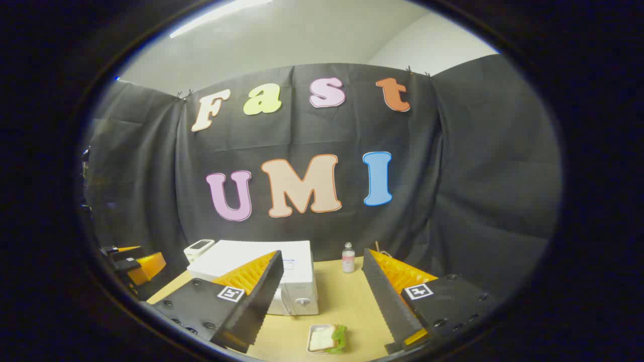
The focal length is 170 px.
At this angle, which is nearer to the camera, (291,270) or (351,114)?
(291,270)

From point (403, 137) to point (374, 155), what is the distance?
235mm

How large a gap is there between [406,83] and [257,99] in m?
0.958

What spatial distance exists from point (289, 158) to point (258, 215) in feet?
1.219

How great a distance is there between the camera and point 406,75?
2.462 feet

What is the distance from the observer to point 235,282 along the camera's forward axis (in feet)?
0.255

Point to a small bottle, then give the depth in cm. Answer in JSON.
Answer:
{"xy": [347, 258], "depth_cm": 68.4}

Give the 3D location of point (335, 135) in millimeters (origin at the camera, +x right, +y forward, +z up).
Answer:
(66, 758, 278)

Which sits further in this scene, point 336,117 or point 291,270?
point 336,117

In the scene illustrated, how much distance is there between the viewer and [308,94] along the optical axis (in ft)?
2.422

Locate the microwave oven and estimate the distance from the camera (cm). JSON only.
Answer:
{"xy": [297, 281], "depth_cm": 36.3}

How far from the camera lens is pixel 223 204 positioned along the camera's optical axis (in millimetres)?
754

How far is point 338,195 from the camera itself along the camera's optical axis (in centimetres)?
78.8

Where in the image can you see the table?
(346, 306)

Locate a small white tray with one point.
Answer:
[312, 341]

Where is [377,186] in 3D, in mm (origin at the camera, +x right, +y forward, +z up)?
(284, 794, -10)

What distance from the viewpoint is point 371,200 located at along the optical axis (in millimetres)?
803

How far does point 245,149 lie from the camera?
28.70 inches

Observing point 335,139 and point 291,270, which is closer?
point 291,270

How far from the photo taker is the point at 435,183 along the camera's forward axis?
0.791 meters

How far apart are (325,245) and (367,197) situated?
36.7 centimetres
